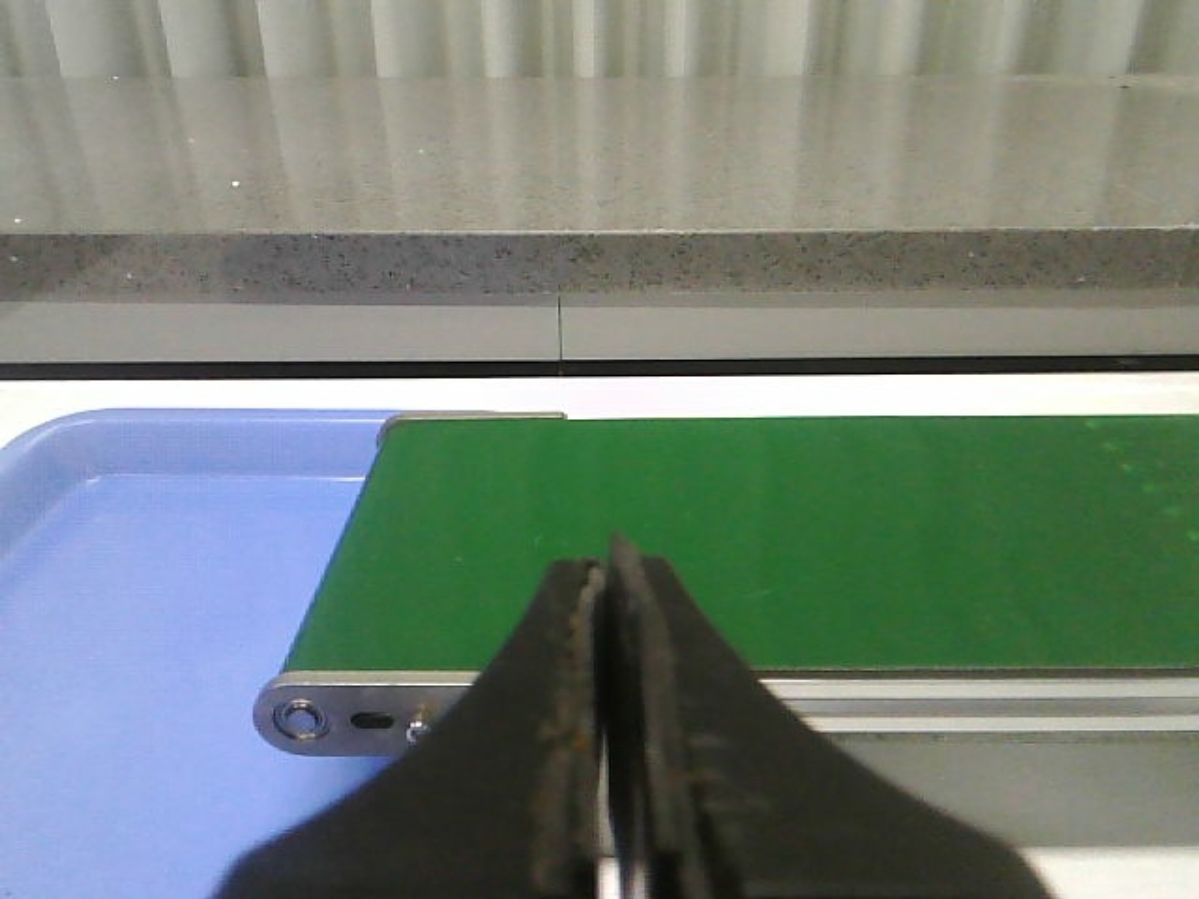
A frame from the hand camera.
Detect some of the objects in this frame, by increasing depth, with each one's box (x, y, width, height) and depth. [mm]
green metal box: [255, 414, 944, 431], 277 mm
blue plastic tray: [0, 410, 386, 487], 408 mm

